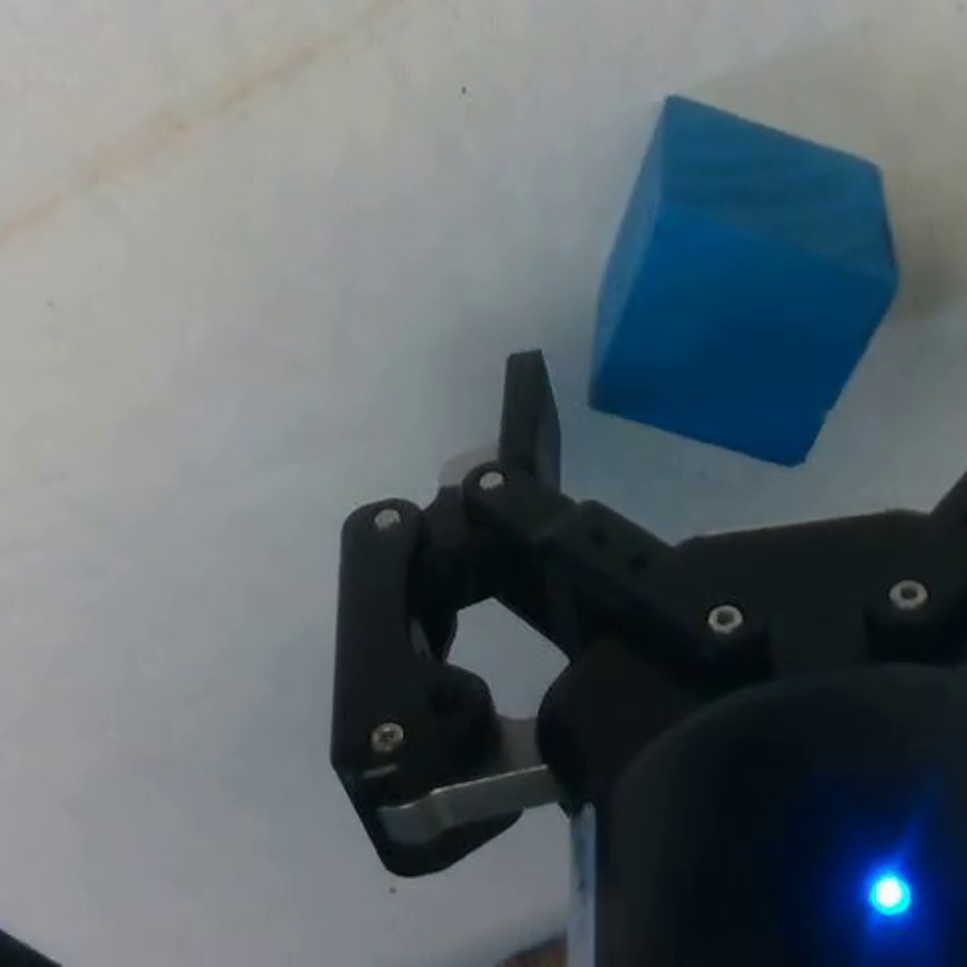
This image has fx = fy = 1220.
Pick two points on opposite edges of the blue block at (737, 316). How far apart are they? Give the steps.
Physical size ≈ 6.8 cm
Endpoints: (695, 439), (799, 138)
Size in the image = √((799 - 695)² + (439 - 138)²) = 318 px
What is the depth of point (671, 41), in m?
0.255
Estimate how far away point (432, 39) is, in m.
0.259
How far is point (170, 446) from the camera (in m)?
0.339
